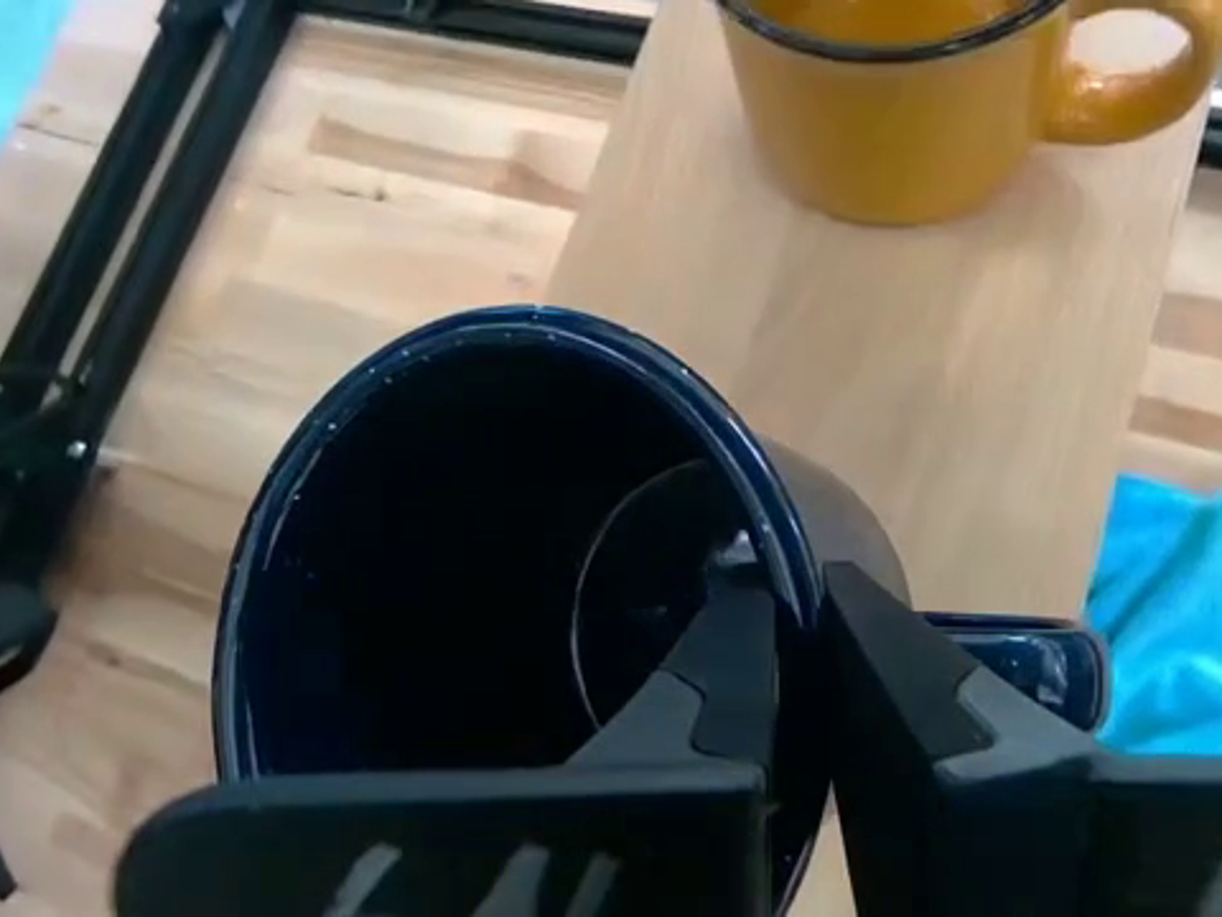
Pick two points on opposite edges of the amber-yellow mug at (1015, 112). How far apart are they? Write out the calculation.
Physical size: about 12.3 cm
Edges: (747, 112), (1185, 112)
Apparent size = 1185 - 747 = 438 px
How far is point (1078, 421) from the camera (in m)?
0.254
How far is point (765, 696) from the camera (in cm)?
7.0
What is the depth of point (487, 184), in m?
0.487
